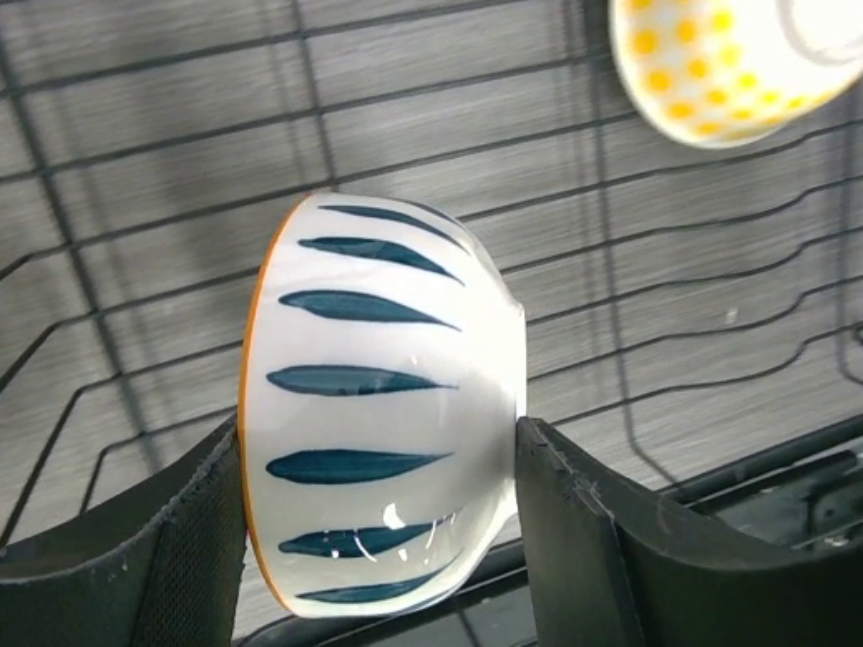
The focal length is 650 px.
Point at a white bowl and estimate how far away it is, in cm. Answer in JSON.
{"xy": [384, 370], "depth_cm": 12.3}
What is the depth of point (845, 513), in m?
0.412
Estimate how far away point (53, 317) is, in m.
0.259
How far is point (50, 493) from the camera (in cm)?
28.2
